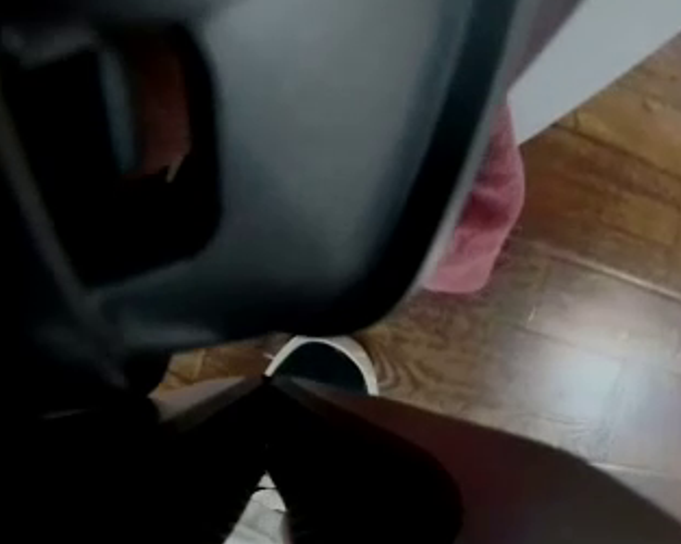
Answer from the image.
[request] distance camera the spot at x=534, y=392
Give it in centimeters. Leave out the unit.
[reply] 26.6
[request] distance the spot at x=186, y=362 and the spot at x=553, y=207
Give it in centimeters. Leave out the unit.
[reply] 35.2
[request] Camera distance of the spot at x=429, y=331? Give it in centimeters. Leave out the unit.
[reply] 26.9
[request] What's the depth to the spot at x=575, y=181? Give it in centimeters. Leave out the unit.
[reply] 24.2
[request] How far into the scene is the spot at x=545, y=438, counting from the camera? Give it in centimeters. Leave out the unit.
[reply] 26.9
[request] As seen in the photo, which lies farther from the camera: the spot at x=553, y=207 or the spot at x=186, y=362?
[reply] spot at x=186, y=362
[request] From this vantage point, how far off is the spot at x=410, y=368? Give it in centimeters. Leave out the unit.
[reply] 27.4
